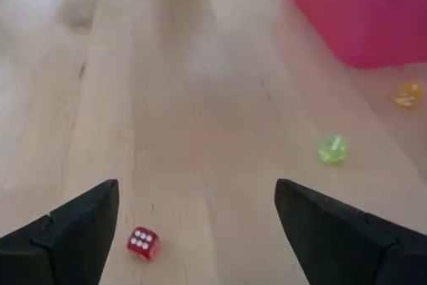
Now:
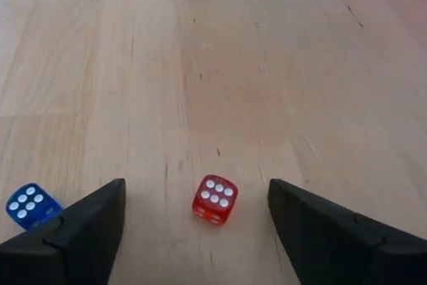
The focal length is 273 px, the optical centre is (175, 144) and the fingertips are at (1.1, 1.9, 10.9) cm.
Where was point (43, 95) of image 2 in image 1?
[36, 171]
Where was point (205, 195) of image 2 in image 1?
[134, 241]
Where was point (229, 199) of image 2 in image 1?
[149, 243]
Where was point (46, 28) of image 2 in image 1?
[40, 117]
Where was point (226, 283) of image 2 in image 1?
out of view
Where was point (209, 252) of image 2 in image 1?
[140, 282]
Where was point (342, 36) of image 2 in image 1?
[253, 107]
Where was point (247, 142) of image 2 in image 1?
[172, 198]
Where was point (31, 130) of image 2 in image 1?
[26, 198]
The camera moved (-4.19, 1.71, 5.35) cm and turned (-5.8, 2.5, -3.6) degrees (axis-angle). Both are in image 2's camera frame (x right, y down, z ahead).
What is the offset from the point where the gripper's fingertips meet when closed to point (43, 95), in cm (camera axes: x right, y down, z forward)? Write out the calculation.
In image 1: (36, 171)
Lens distortion: small
With the camera's turn undone = (36, 171) rotated by (5.8, -2.5, 3.6) degrees = (21, 134)
Shift in y = 134 − 95 = 39 px
Pixels from centre = 134 − 144 = -10 px
Depth = (focal length × move down − pixels from centre × move ahead) ÷ shift = (273 × 1.71 − (-10) × 5.35) ÷ 39 = (466.83 − (-53.5)) ÷ 39 = 520.33 ÷ 39 = 13.3 cm
Right of the camera = (x − centre x) × depth ÷ focal length = (43 − 175) × 13.3 ÷ 273 = -6.4 cm
Down from the camera = (y − centre y) × depth ÷ focal length = (95 − 144) × 13.3 ÷ 273 = -2.4 cm
Offset = (right, down, depth) − fingertips = (-6.4, -2.4, 13.3) − (1.1, 1.9, 10.9) = (-7.5, -4.3, 2.4) cm
Would the fingertips close on that exact spot? no
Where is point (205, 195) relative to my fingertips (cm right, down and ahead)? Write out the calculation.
In image 1: (134, 241)
Lens distortion: small
With the camera's turn undone = (134, 241) rotated by (5.8, -2.5, 3.6) degrees = (118, 208)
Shift in x = 118 − 205 = -87 px
Pixels from centre = 118 − 175 = -57 px
Depth = (focal length × move right − pixels from centre × move ahead) ÷ shift = (273 × (-4.19) − (-57) × 5.35) ÷ (-87) = (-1143.87 − (-304.95)) ÷ (-87) = -838.92 ÷ (-87) = 9.6 cm
Right of the camera = (x − centre x) × depth ÷ focal length = (205 − 175) × 9.6 ÷ 273 = 1.1 cm
Down from the camera = (y − centre y) × depth ÷ focal length = (195 − 144) × 9.6 ÷ 273 = 1.8 cm
Offset = (right, down, depth) − fingertips = (1.1, 1.8, 9.6) − (1.1, 1.9, 10.9) = (0.0, -0.1, -1.3) cm
Would the fingertips close on that exact spot? yes
